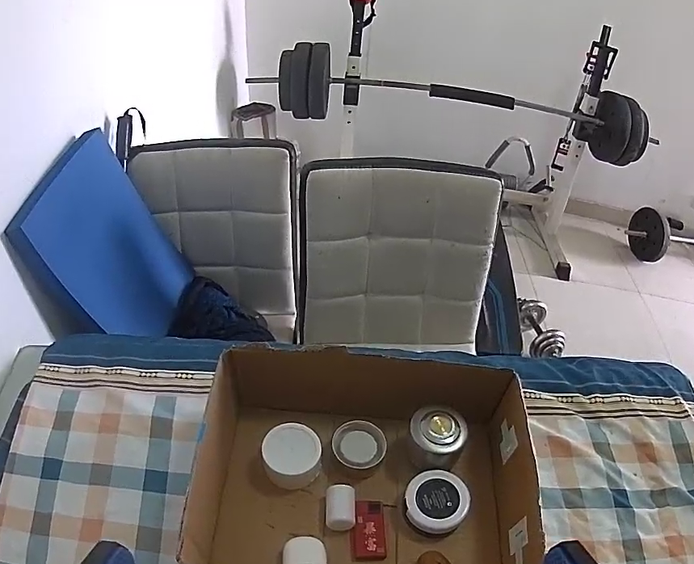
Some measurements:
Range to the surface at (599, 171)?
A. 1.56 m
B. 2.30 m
B.
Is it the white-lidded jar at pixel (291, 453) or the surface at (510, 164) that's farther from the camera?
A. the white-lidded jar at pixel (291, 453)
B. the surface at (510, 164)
B.
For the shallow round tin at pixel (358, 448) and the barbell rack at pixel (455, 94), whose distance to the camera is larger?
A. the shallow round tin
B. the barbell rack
B.
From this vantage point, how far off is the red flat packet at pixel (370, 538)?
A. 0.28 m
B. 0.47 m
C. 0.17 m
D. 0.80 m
B.
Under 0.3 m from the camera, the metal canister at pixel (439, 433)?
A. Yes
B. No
B.
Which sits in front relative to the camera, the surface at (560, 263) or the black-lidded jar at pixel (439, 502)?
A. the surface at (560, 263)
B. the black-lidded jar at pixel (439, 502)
B.
